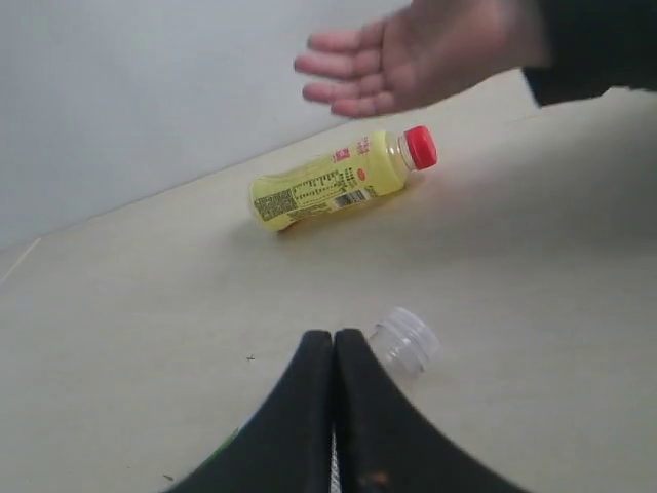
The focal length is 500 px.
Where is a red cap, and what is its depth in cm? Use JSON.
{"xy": [418, 138], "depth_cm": 49.3}
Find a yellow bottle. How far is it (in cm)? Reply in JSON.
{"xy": [368, 169], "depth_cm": 49.5}
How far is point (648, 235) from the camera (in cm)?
33.9
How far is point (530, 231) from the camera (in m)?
0.394
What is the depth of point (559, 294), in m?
0.340
